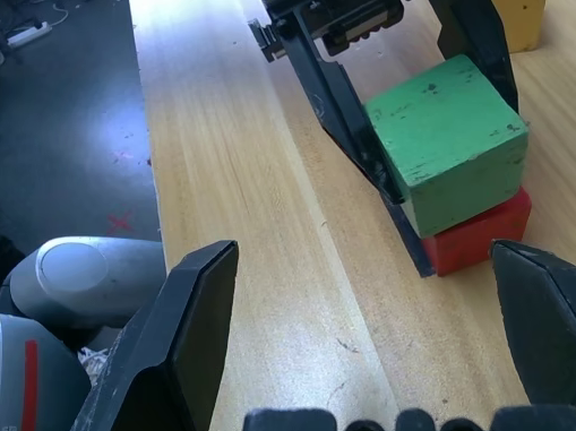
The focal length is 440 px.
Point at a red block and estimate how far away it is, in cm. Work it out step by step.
Pixel: (476, 234)
Edges: (431, 262), (531, 207)
Size in pixels = √((531 - 431)² + (262 - 207)²) = 114 px
Actual size ≈ 4.7 cm
Depth = focal length × actual size / size in pixels = 440 × 4.7 / 114 = 18.1 cm
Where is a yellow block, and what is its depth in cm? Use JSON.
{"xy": [515, 8], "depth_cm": 24.6}
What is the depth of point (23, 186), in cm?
161.2
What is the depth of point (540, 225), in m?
0.210
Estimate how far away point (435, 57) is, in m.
0.284
